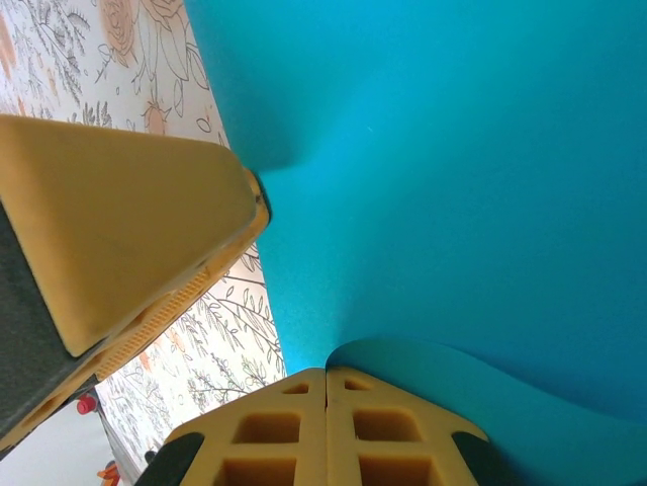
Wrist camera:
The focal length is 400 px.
Prompt: What distance separates point (26, 276) from the camera in centimeters? Leave out the unit.
Response: 5.1

Prompt: Need to know how much deeper point (270, 267) is than point (419, 218). In centimeters, please. Leave out the unit.
Response: 3.9

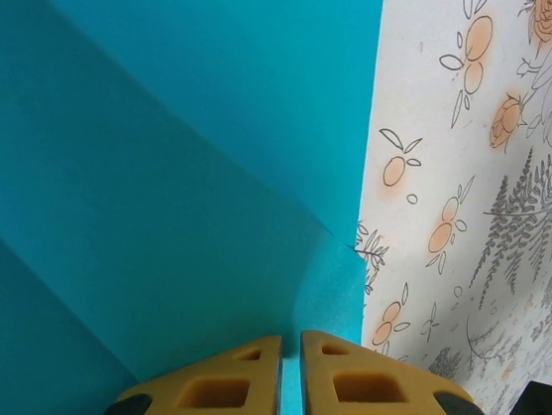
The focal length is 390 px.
Prompt: What distance separates point (155, 314) from the camera in centimeters? Leave out the unit.
Response: 6.6

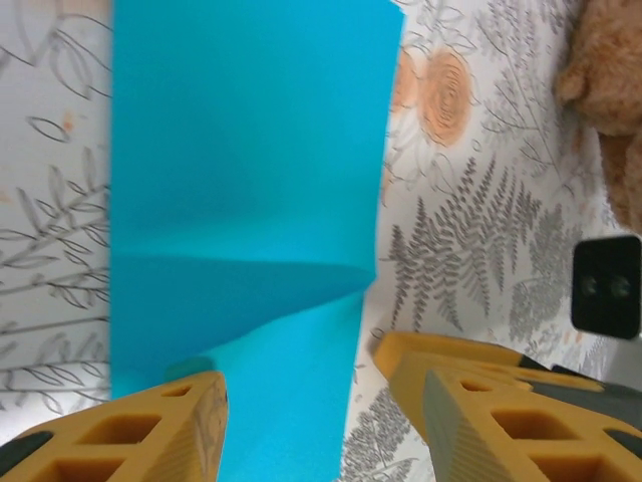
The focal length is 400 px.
Prompt: What distance separates point (435, 220) from the camera in centimeters? Leave out the unit.
Response: 18.8

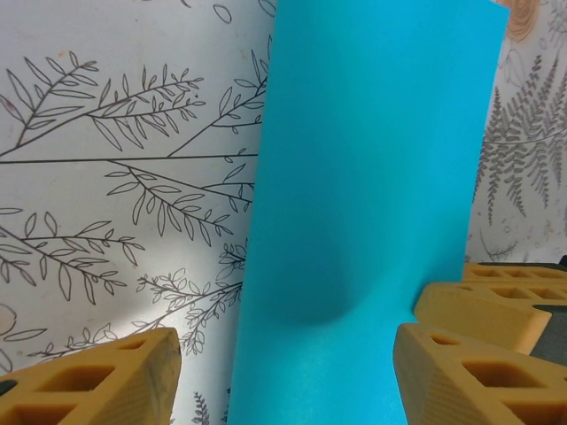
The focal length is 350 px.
Prompt: What distance separates point (214, 367) from the camera in centimeters? Leave out the unit.
Response: 12.4

